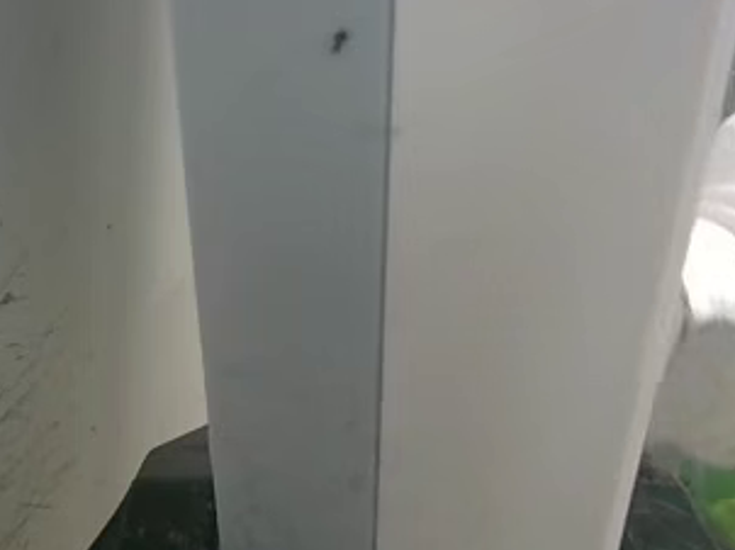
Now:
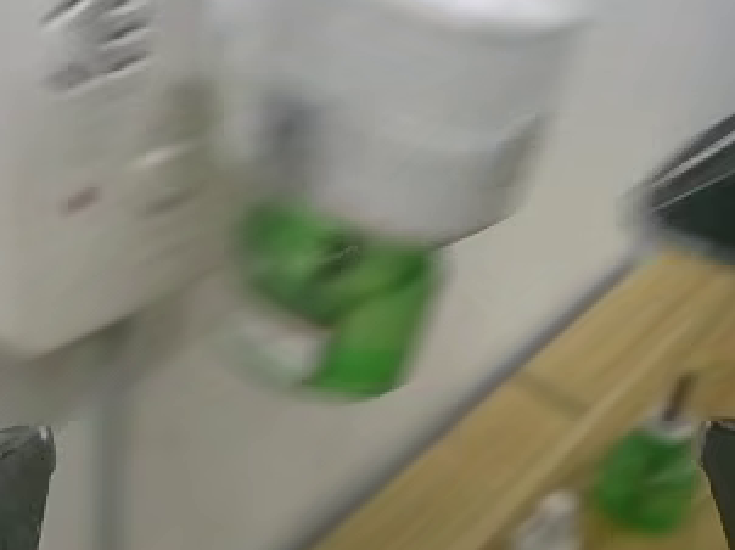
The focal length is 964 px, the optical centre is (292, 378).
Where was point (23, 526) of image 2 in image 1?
on the gripper
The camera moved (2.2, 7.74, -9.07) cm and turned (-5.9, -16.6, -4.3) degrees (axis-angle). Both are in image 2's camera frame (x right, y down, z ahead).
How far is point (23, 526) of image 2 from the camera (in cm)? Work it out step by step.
In image 1: it moves with the camera, so can't triangulate
Depth ≈ 9.3 cm
